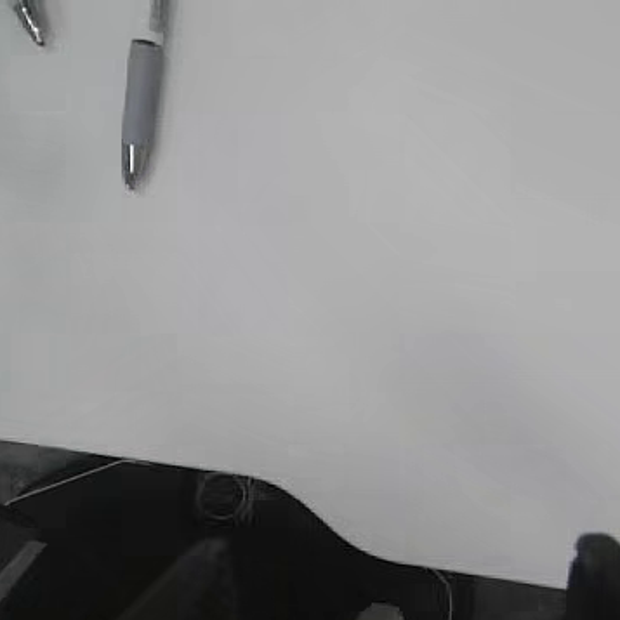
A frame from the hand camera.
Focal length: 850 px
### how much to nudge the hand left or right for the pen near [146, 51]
Probably 0.089 metres left.

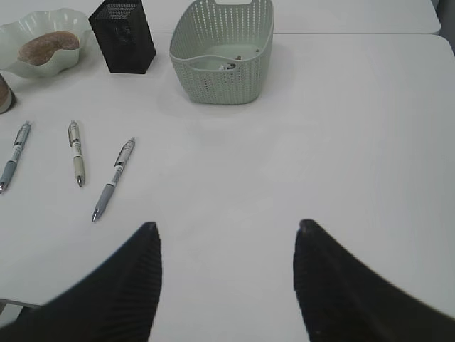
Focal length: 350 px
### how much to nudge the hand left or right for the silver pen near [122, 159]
Probably 0.142 metres left.

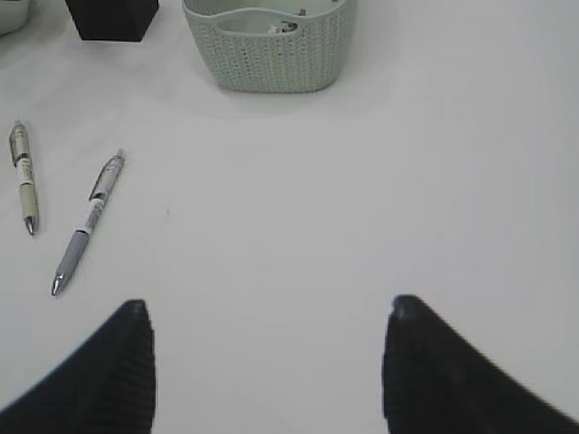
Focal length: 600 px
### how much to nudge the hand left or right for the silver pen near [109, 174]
Probably 0.127 metres left.

